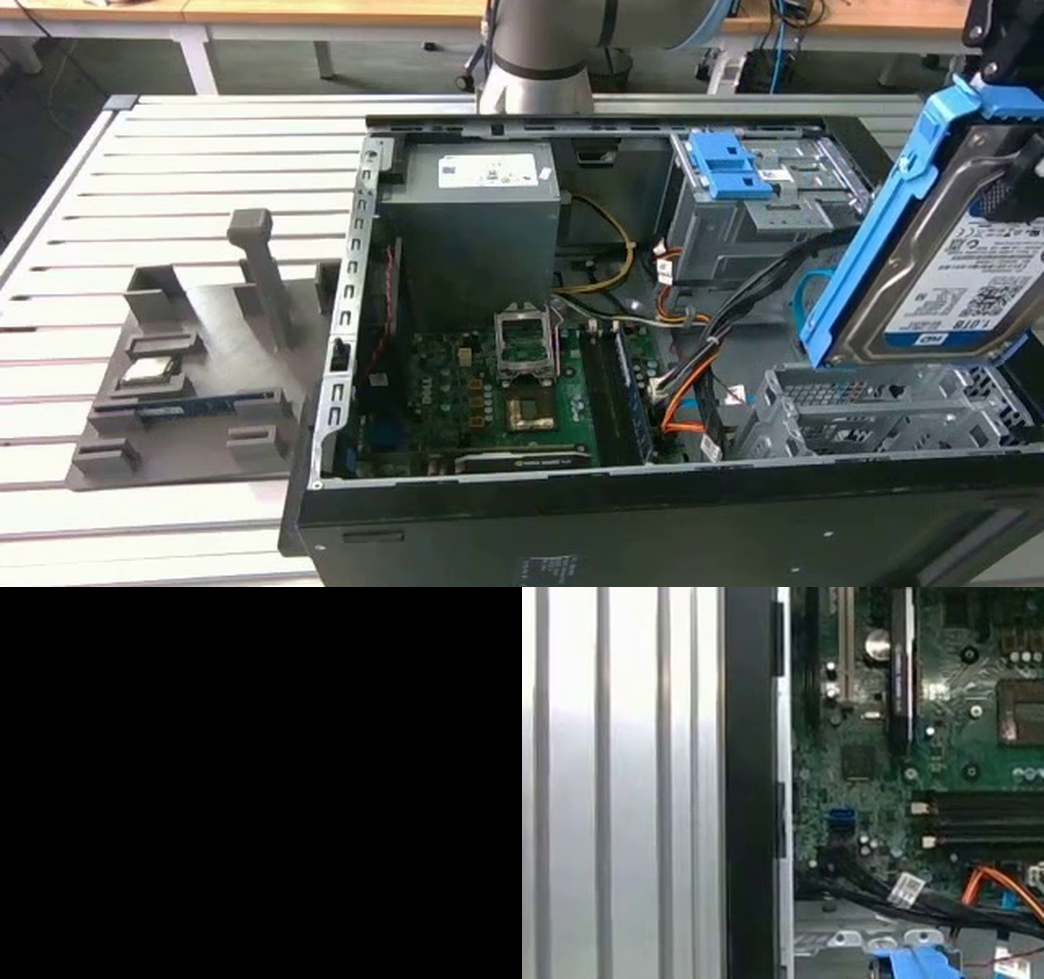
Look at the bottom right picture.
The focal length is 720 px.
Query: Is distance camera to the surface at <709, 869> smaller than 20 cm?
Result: no
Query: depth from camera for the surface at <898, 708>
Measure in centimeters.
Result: 38.7 cm
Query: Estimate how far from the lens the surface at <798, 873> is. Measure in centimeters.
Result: 43.5 cm
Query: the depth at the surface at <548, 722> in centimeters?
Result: 50.2 cm
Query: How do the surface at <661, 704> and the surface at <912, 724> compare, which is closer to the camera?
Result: the surface at <912, 724>
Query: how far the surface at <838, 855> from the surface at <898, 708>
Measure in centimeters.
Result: 8.7 cm
